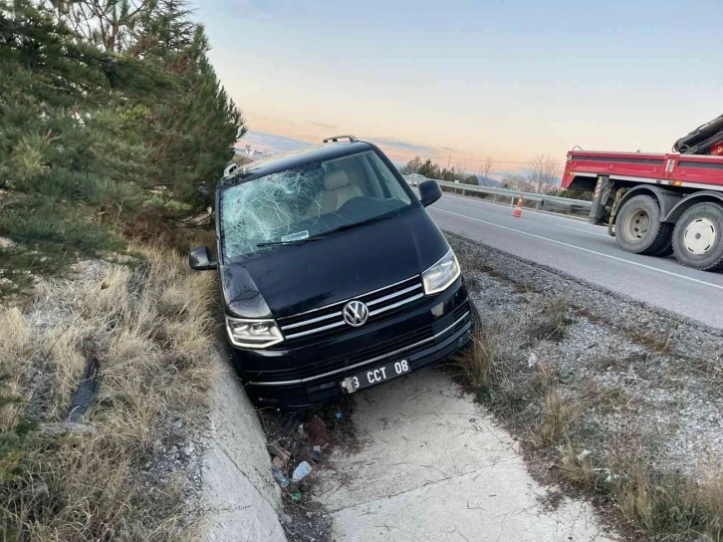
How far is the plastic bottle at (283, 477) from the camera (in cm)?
351.3
